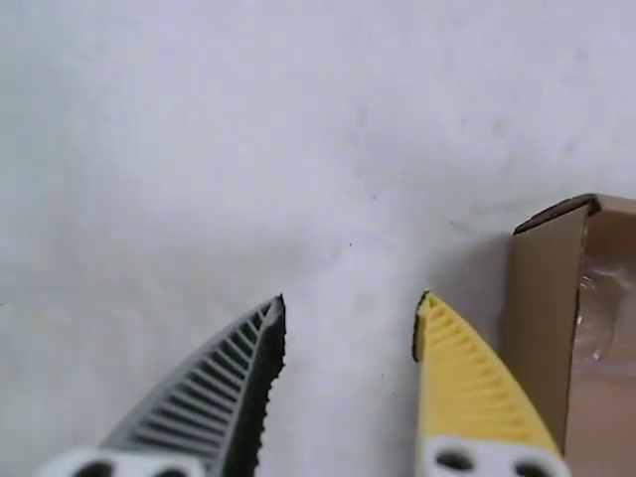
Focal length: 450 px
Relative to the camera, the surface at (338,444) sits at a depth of 16.8 centimetres.
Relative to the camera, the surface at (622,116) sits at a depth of 20.0 centimetres.
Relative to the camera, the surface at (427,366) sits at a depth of 10.5 centimetres.
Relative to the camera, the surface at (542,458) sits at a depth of 7.7 centimetres.
